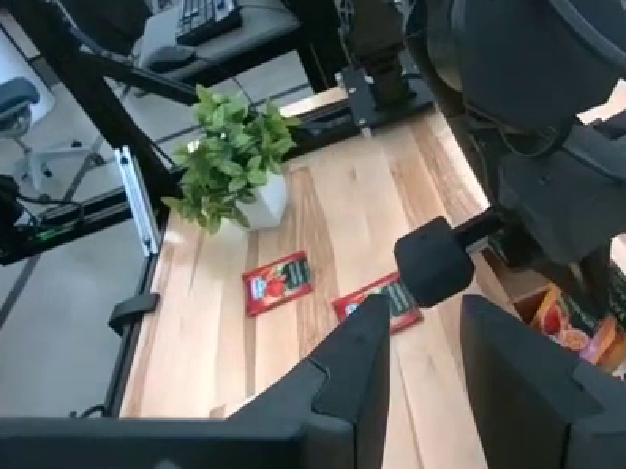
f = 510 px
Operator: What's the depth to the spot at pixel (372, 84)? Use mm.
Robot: 712 mm
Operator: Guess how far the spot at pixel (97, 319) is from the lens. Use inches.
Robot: 85.3 in
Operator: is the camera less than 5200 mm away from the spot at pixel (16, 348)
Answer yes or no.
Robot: yes
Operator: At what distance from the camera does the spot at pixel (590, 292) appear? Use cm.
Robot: 29.2 cm
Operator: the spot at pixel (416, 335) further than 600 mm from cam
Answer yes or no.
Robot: no
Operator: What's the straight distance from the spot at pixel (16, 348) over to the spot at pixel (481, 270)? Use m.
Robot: 2.283 m
